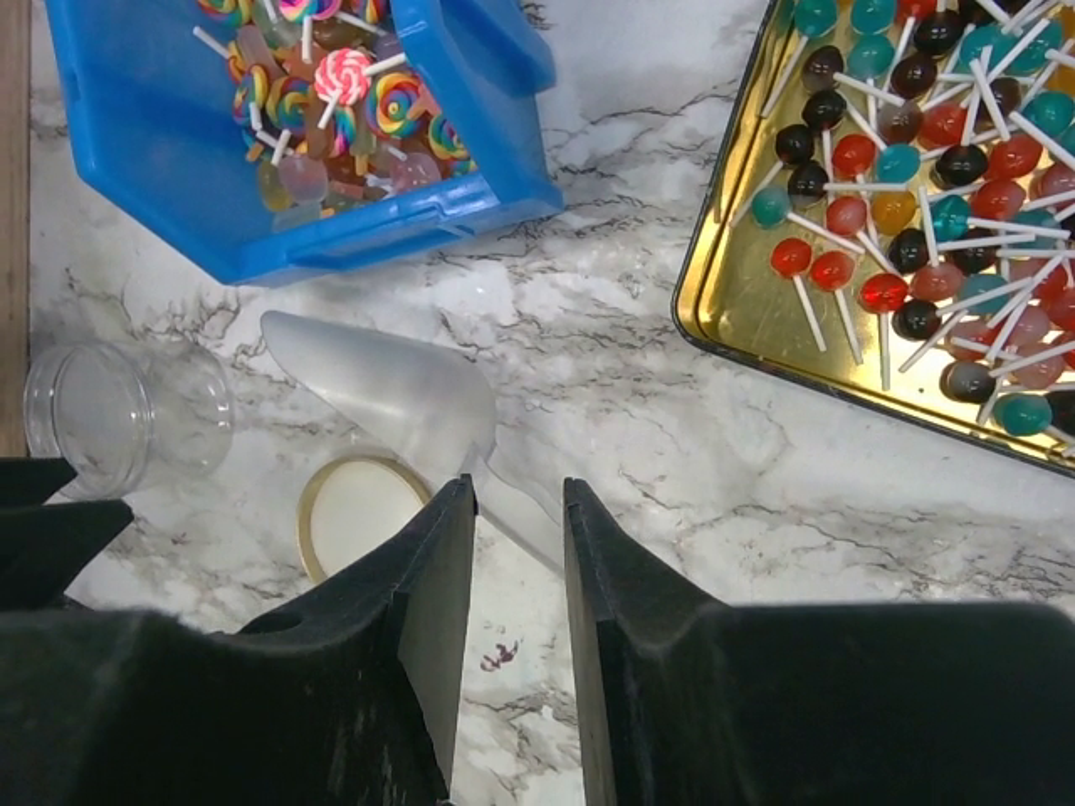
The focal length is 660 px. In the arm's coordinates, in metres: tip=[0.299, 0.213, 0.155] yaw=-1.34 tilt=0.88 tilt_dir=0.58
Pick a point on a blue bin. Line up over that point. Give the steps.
Blue bin: pixel (146, 93)
Going straight down, the gripper lands at: (659, 435)
Error right in the image ≈ -0.178 m
Error up in the image ≈ 0.137 m
Image right, in the arm's axes = (cos(yaw), sin(yaw)) = (cos(-1.34), sin(-1.34)) = (0.229, -0.973)
Image up, in the arm's axes = (-sin(yaw), cos(yaw)) = (0.973, 0.229)
Move = error right × image right + error up × image up = -0.178 × (0.229, -0.973) + 0.137 × (0.973, 0.229) = (0.093, 0.205) m
Goal = tip + move = (0.299, 0.213) + (0.093, 0.205) = (0.392, 0.418) m
Distance to move = √(0.093² + 0.205²) = 0.225 m
Lined up already (within 0.02 m)? 0.225 ≥ 0.02, so no
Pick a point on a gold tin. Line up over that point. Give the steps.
Gold tin: pixel (736, 309)
Going straight down, the gripper lands at: (659, 435)
Error right in the image ≈ 0.032 m
Error up in the image ≈ 0.050 m
Image right, in the arm's axes = (cos(yaw), sin(yaw)) = (cos(-1.34), sin(-1.34)) = (0.229, -0.973)
Image up, in the arm's axes = (-sin(yaw), cos(yaw)) = (0.973, 0.229)
Move = error right × image right + error up × image up = 0.032 × (0.229, -0.973) + 0.050 × (0.973, 0.229) = (0.056, -0.020) m
Goal = tip + move = (0.299, 0.213) + (0.056, -0.020) = (0.355, 0.193) m
Distance to move = √(0.056² + (-0.020)²) = 0.059 m
Lined up already (within 0.02 m)? 0.059 ≥ 0.02, so no
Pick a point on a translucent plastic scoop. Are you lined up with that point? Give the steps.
Translucent plastic scoop: pixel (409, 390)
Going straight down, the gripper lands at: (659, 435)
Error right in the image ≈ -0.092 m
Error up in the image ≈ 0.021 m
Image right, in the arm's axes = (cos(yaw), sin(yaw)) = (cos(-1.34), sin(-1.34)) = (0.229, -0.973)
Image up, in the arm's axes = (-sin(yaw), cos(yaw)) = (0.973, 0.229)
Move = error right × image right + error up × image up = -0.092 × (0.229, -0.973) + 0.021 × (0.973, 0.229) = (-0.001, 0.094) m
Goal = tip + move = (0.299, 0.213) + (-0.001, 0.094) = (0.298, 0.307) m
Distance to move = √((-0.001)² + 0.094²) = 0.094 m
Lined up (within 0.02 m)? 0.094 ≥ 0.02, so no
